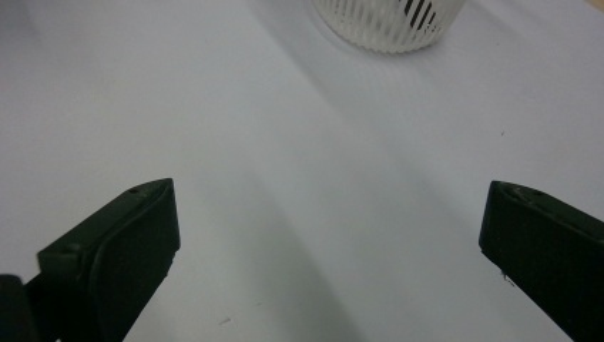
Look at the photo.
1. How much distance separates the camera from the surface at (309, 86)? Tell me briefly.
I'd estimate 0.229 m.
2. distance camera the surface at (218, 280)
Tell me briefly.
Close to 0.172 m.
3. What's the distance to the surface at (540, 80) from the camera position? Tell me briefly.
I'd estimate 0.232 m.
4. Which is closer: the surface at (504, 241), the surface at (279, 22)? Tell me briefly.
The surface at (504, 241).
